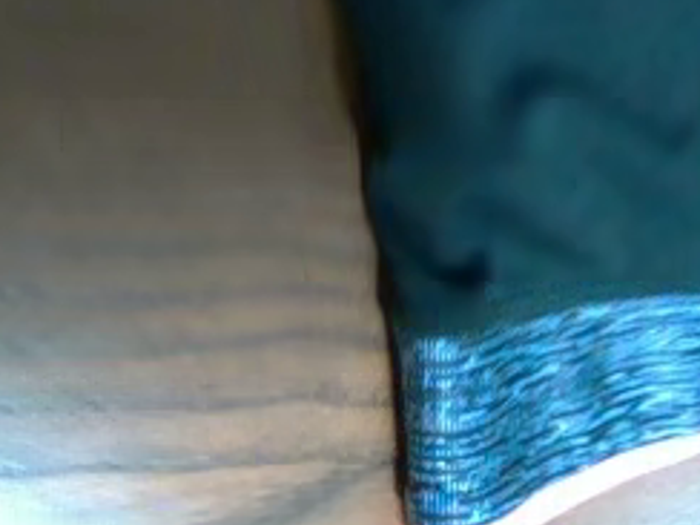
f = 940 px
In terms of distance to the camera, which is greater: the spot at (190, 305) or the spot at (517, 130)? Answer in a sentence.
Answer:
The spot at (517, 130) is deeper.
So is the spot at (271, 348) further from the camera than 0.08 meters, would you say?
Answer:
yes
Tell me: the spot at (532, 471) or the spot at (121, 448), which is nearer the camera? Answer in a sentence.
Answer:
The spot at (121, 448) is closest.
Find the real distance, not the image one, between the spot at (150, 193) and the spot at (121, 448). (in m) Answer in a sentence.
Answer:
I'd say 0.041 meters.
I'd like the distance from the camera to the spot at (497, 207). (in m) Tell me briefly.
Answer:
Estimated at 0.183 meters.
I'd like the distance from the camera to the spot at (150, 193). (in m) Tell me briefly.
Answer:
Maybe 0.152 meters.
